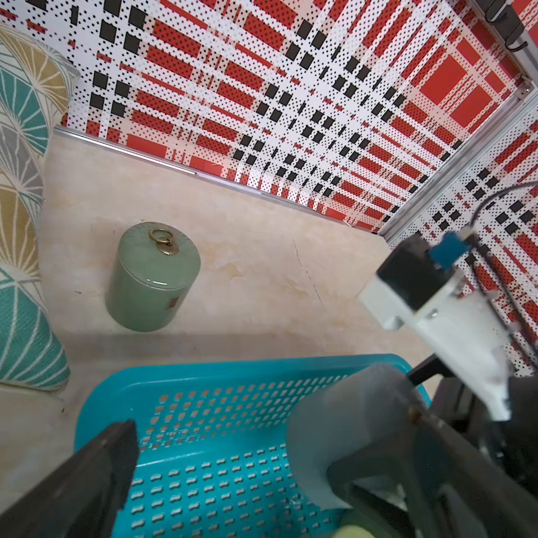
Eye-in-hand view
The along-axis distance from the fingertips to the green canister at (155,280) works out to 19 cm.
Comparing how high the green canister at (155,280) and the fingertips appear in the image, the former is higher.
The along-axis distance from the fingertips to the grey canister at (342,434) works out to 7 cm.
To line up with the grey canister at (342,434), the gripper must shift right.
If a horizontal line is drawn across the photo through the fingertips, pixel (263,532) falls below it.
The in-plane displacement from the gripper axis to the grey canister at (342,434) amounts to 5 cm right and 9 cm down.
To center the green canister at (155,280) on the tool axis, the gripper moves 11 cm left and 5 cm down.
